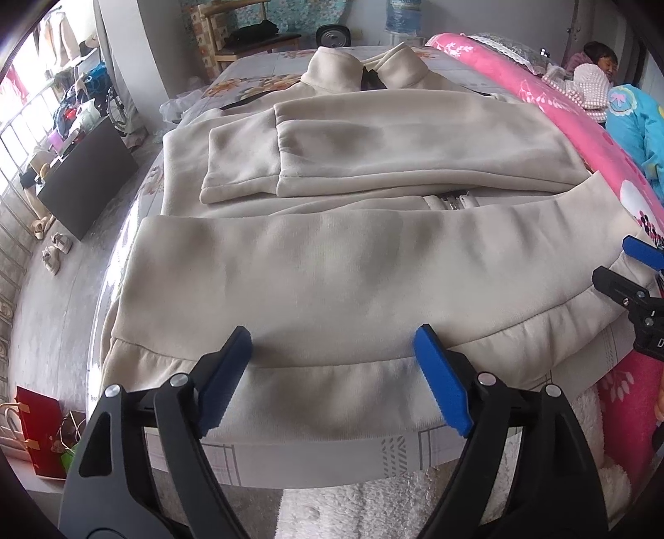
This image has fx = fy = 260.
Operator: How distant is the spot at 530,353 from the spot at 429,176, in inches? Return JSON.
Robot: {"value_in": 5.3}
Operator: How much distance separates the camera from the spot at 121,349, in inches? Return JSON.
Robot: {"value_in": 4.3}
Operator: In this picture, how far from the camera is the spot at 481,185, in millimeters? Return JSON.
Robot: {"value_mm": 170}
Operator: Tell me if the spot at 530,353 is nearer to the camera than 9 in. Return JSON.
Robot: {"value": true}
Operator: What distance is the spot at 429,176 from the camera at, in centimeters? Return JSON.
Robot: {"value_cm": 16.6}
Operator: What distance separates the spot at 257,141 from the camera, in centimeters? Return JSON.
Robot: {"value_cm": 19.7}
